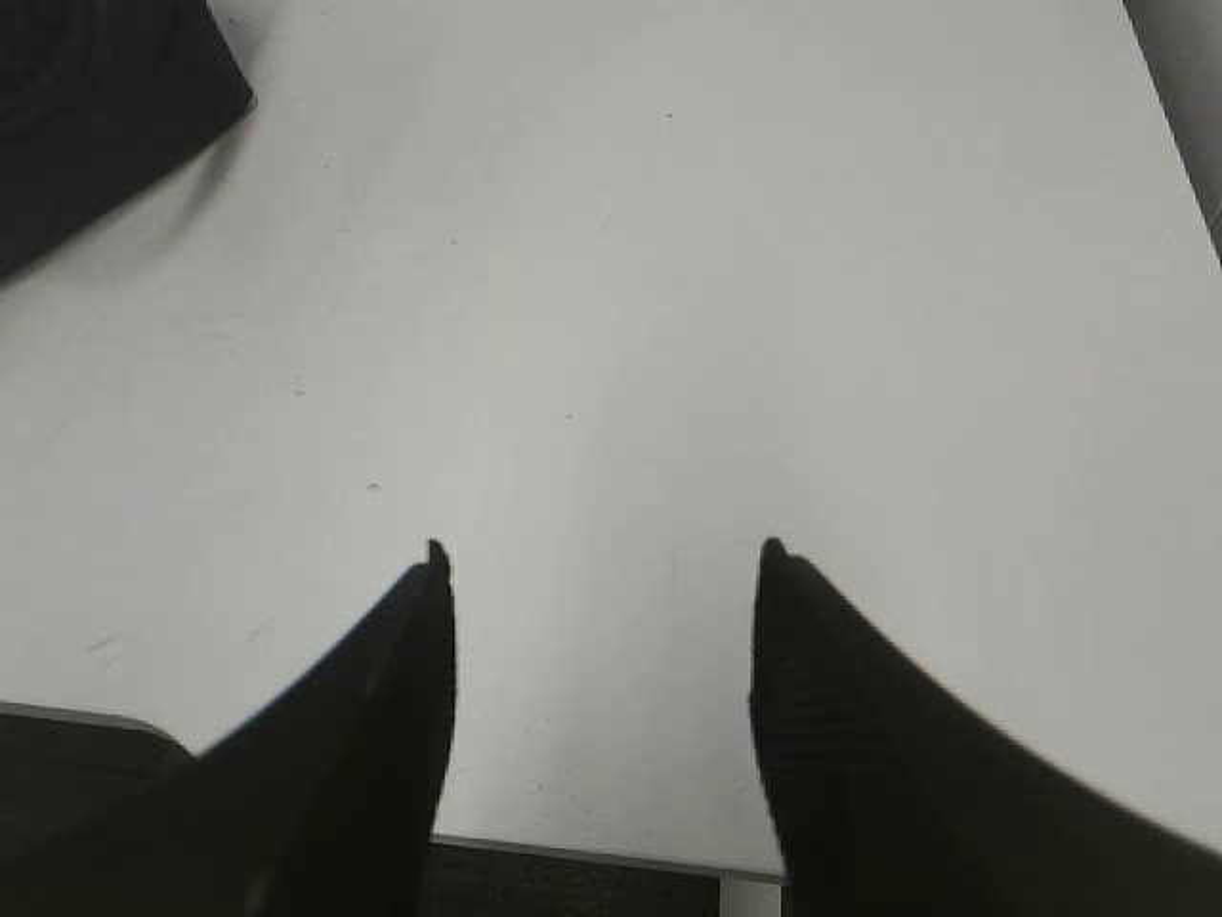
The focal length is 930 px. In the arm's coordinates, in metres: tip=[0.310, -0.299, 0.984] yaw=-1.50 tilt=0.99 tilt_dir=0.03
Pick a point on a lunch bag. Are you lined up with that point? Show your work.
Lunch bag: at (98, 98)
Going straight down, the gripper lands at: (551, 863)
Gap right in the image ≈ -0.200 m
Gap up in the image ≈ 0.294 m
Image right, in the arm's axes = (cos(yaw), sin(yaw)) = (cos(-1.50), sin(-1.50)) = (0.071, -0.997)
Image up, in the arm's axes = (-sin(yaw), cos(yaw)) = (0.997, 0.071)
Move = gap right × image right + gap up × image up = -0.200 × (0.071, -0.997) + 0.294 × (0.997, 0.071) = (0.279, 0.220) m
Target = tip + move = (0.310, -0.299) + (0.279, 0.220) = (0.589, -0.079) m
Distance to move = √(0.279² + 0.220²) = 0.355 m
Lined up (within 0.02 m)? 0.355 ≥ 0.02, so no
